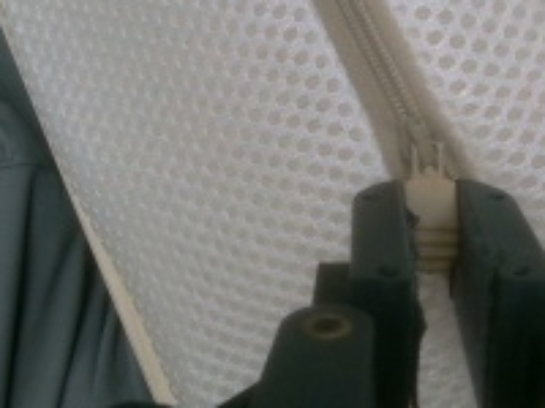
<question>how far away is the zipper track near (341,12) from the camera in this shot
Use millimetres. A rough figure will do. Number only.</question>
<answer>101</answer>
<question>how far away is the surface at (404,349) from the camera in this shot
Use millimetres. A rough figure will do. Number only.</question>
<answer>72</answer>
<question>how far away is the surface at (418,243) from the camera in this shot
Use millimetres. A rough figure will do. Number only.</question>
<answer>93</answer>
